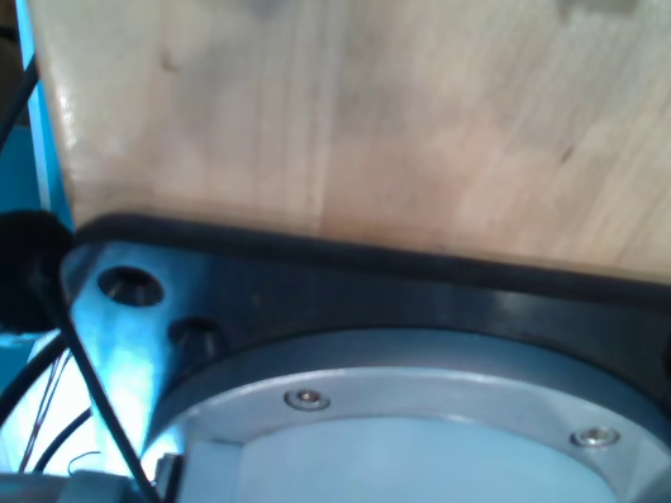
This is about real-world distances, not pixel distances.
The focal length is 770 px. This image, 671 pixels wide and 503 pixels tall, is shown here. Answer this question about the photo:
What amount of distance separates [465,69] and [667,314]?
0.184ft

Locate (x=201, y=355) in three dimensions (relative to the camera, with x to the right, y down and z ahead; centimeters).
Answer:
(-2.6, 2.0, 15.0)

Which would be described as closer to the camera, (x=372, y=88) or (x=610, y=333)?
(x=372, y=88)

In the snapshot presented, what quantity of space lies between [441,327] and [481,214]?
2.1cm

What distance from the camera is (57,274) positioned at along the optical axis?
14.5cm

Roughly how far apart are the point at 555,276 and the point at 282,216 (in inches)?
1.91

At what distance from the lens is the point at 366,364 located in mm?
133

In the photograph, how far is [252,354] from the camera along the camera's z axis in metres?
0.140

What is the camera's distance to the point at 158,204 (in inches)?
5.14

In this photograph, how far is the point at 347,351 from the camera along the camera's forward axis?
0.133 metres

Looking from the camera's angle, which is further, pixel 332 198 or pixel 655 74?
pixel 332 198

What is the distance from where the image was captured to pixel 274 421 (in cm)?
14.7

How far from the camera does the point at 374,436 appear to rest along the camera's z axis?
0.138m

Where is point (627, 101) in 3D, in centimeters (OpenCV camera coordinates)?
(4.1, -2.1, 10.9)

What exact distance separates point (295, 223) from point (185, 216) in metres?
0.019

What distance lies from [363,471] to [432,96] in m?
0.065

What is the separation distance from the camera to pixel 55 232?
0.150 m

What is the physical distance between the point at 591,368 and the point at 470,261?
29mm

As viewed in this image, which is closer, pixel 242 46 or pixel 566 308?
pixel 242 46

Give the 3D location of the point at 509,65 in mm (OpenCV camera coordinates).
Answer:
(24, -25, 106)

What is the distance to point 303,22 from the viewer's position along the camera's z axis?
103 millimetres
